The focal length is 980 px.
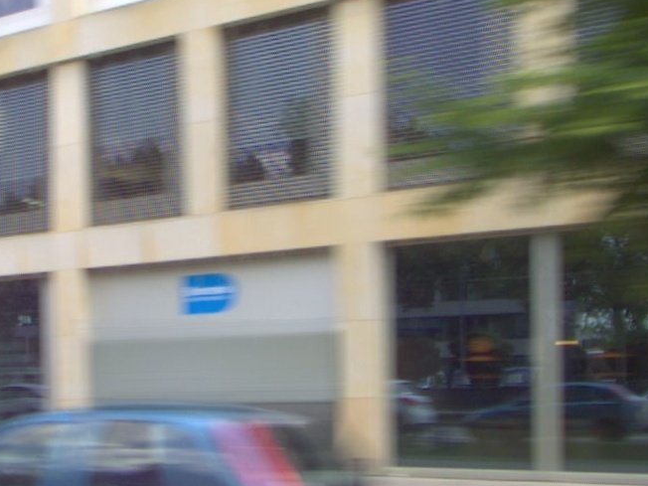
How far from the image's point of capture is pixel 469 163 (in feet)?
28.5

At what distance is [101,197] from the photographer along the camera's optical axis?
18022mm

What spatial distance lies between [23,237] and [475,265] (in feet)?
160

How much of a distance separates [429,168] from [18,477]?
4319mm

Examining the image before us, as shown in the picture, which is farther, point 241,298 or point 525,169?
point 241,298

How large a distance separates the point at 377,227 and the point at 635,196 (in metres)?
7.83

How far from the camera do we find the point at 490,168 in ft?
28.8

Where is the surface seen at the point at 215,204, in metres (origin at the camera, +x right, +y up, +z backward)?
(-1.85, 0.65, -16.82)

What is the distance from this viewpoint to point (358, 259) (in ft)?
51.6

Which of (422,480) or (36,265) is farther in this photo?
(36,265)

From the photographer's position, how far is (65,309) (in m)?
17.6

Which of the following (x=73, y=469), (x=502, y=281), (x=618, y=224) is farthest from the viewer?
(x=502, y=281)

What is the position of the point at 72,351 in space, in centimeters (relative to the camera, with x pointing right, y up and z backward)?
(-459, -183, -1746)

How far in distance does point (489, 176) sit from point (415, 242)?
263 inches

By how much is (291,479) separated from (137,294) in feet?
41.9

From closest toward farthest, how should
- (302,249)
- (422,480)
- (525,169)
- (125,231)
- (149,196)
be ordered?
(525,169) < (422,480) < (302,249) < (125,231) < (149,196)

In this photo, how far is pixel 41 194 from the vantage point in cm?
1837

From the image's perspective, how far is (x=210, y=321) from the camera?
55.4 ft

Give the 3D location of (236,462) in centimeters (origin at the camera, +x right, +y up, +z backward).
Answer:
(-44, -109, -501)

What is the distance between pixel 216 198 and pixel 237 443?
1196 cm

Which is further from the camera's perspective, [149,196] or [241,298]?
[149,196]

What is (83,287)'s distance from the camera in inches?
690

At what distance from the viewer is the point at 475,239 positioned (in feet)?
50.9
